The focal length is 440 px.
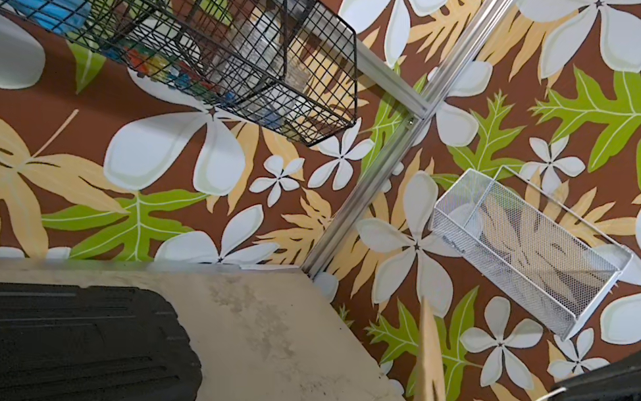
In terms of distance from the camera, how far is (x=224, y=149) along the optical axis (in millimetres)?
634

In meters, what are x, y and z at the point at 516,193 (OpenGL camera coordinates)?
(0.328, 0.011, -0.691)

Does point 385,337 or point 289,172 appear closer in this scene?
point 289,172

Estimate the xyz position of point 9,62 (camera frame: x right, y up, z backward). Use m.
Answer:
(-0.251, 0.105, -0.449)

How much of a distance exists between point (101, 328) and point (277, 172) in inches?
13.95

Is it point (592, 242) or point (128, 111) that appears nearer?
point (128, 111)

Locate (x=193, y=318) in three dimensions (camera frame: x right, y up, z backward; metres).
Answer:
(-0.150, -0.139, -0.586)

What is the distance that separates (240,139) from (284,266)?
0.968ft

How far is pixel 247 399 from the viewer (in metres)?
0.52

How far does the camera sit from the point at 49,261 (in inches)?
22.60

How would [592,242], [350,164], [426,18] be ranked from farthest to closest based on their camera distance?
[350,164]
[426,18]
[592,242]

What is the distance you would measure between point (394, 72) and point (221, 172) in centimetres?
30.6

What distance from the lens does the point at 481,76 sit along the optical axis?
766mm

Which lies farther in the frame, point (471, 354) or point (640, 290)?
point (471, 354)

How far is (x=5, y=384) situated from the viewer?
33.7 cm

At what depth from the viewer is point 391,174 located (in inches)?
33.68

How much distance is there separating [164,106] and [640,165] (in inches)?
25.05

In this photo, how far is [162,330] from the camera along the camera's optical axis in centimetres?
44.9

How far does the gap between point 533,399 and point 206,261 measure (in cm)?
55.3

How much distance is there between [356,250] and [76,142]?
0.50 metres

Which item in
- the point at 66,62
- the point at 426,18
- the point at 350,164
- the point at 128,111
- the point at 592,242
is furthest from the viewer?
the point at 350,164

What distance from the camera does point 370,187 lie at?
856 mm

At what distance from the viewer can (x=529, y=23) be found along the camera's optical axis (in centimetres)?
72.4
